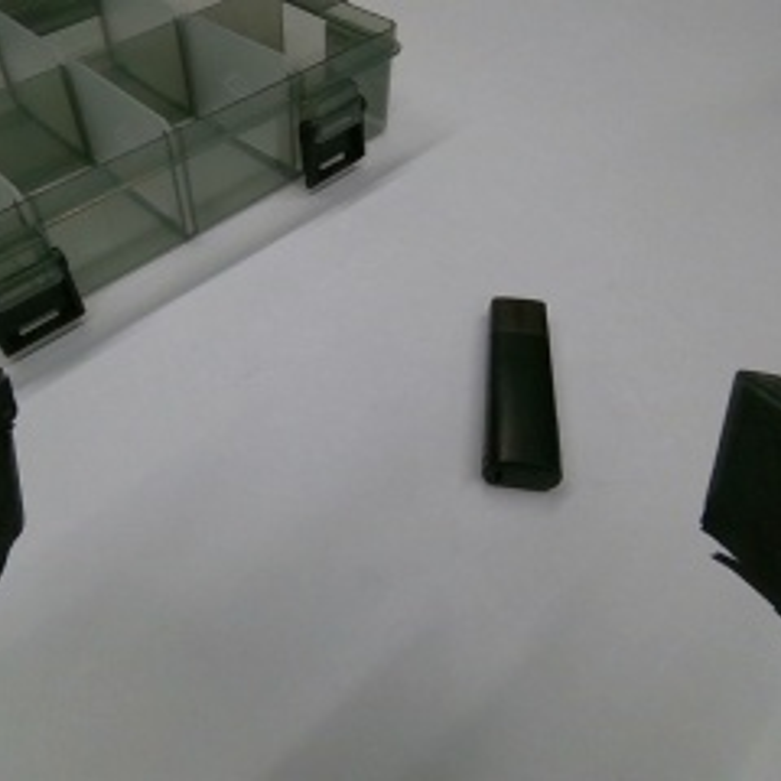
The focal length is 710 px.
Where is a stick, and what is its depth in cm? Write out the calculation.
Position in the image: (522, 392)
Endpoints: (486, 393), (554, 393)
Apparent size = 554 - 486 = 68 px
True size: about 1.8 cm
Depth = focal length * true size / apparent size = 710 * 1.8 / 68 = 18.8 cm
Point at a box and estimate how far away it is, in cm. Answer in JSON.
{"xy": [27, 148], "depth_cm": 26.3}
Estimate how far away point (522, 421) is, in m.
0.18
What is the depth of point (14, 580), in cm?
16.3
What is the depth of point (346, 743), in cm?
13.9
